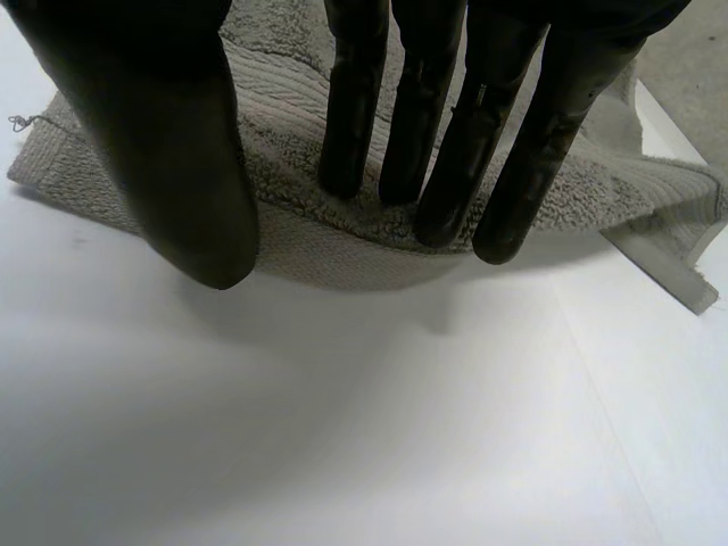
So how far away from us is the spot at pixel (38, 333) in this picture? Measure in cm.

9.4

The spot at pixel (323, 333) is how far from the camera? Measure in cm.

12.7

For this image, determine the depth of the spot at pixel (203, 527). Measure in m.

0.088

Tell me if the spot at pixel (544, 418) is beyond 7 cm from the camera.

yes

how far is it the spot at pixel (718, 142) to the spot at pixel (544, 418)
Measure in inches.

27.6

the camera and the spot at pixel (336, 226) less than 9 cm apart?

no

